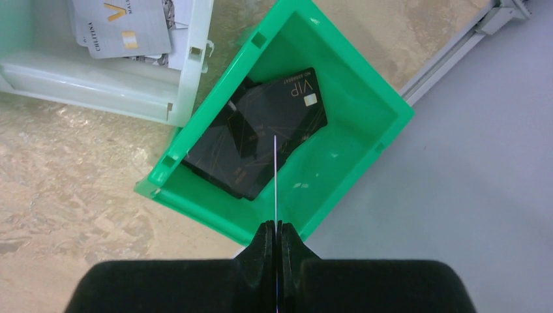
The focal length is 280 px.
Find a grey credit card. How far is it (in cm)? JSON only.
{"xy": [123, 24], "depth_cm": 19.3}
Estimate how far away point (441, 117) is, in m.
0.289
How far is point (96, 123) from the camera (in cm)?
22.5
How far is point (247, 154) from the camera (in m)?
0.255
